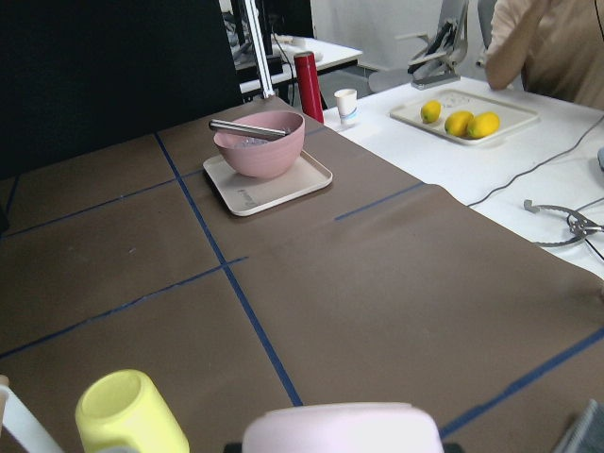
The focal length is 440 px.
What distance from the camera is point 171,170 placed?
108.1cm

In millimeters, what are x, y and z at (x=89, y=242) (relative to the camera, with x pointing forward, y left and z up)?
(852, 418, -33)

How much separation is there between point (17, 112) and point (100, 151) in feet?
0.74

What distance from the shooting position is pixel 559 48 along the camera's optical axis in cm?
130.9

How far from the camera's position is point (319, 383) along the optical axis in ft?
1.61

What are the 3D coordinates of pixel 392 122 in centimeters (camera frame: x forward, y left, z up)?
(134.7, -27.4, 31.8)

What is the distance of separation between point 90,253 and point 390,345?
58.8 cm

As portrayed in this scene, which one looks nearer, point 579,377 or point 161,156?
point 579,377

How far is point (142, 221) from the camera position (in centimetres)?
88.4

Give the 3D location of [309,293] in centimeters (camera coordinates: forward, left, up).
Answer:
(62.1, -0.8, -9.7)

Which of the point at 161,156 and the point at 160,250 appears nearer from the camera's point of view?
the point at 160,250

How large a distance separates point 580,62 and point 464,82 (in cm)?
35.2

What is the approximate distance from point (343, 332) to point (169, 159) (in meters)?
0.78

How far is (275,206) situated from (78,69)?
0.79 m

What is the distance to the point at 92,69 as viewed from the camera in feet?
4.03

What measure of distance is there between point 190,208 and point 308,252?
0.32 meters

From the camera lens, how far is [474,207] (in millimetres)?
902

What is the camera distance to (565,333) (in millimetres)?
490

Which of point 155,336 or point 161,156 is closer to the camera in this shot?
point 155,336

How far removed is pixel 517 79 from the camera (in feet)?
4.83

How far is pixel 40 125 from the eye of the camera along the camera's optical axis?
4.019 feet

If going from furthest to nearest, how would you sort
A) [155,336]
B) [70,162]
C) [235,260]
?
1. [70,162]
2. [235,260]
3. [155,336]

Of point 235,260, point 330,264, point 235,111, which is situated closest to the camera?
point 330,264
